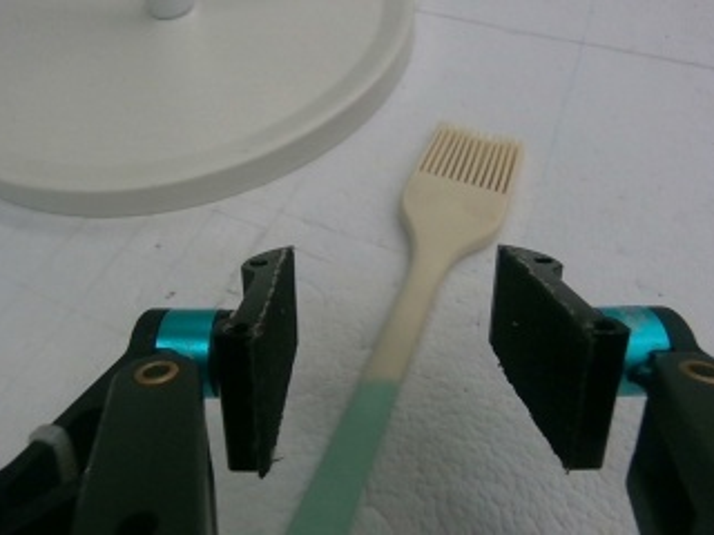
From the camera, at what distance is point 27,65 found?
18.7 centimetres

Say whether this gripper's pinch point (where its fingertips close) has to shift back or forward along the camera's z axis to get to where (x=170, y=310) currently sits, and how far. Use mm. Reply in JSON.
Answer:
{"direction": "back", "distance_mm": 32}

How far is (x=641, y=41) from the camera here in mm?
199

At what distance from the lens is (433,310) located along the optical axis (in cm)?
13.6

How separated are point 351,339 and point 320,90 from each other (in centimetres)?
9.3

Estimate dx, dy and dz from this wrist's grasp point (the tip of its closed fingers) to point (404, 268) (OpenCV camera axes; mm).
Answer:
(8, -6, 31)

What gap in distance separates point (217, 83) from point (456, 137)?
0.088m

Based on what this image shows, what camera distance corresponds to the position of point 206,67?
0.592 ft

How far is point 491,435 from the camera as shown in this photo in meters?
0.118

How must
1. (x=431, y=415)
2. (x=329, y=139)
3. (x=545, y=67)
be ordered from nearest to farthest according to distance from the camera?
1. (x=431, y=415)
2. (x=329, y=139)
3. (x=545, y=67)

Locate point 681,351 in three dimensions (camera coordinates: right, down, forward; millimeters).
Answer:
(47, 12, 72)

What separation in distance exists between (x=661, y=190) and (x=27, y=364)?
0.196 meters

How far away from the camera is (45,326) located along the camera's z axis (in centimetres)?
13.7

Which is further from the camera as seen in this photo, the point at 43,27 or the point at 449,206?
the point at 43,27

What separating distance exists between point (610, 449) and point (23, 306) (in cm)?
16.3

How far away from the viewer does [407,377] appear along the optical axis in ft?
0.413

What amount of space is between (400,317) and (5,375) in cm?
10.9

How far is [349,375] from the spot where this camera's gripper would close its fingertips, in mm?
27

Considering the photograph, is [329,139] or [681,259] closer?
[681,259]

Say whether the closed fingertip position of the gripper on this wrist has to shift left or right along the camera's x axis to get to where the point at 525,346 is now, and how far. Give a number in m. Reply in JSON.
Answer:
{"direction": "right", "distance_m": 0.024}

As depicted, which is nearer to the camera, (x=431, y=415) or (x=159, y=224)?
(x=431, y=415)

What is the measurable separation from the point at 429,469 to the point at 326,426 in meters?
0.026

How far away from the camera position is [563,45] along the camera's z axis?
7.87 inches

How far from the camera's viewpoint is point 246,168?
157 mm

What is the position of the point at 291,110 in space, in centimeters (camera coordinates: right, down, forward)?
(-2.3, -5.4, 16.6)

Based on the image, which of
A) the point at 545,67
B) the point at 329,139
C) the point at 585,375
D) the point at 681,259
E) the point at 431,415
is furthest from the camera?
the point at 545,67

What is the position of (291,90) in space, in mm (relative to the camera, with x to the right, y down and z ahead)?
(-24, -63, 172)
